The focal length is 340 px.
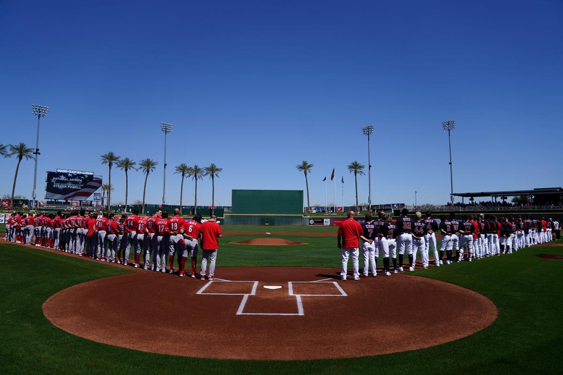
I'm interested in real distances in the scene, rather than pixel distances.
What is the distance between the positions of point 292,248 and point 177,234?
12.2 meters

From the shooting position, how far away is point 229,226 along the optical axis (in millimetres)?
61188

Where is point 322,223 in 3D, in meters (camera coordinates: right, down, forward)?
(7.98, 7.15, 67.44)

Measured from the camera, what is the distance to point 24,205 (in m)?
68.1

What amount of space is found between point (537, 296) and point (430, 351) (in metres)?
4.91

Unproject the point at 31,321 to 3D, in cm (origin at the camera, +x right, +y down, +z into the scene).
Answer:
(-466, 251, 639)

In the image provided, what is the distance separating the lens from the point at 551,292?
860 centimetres

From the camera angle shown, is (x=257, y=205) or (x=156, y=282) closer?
(x=156, y=282)

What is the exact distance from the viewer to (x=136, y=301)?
8.12m

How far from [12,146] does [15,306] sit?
68.3 metres

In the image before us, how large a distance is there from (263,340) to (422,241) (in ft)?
30.0

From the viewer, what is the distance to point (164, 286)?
9.88m

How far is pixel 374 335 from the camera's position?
602 cm

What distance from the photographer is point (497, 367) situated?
14.8 feet

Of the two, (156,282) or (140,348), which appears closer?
(140,348)

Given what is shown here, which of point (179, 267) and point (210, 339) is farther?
point (179, 267)

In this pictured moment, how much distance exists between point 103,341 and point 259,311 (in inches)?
120

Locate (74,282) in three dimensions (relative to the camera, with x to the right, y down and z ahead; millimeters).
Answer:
(-6061, 2786, 10055)

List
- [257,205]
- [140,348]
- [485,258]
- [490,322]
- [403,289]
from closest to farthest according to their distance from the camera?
[140,348] → [490,322] → [403,289] → [485,258] → [257,205]

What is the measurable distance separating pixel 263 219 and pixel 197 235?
58300mm

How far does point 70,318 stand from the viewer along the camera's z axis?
22.2ft

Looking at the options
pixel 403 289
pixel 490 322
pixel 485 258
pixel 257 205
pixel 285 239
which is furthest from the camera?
pixel 257 205

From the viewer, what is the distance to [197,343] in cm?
556
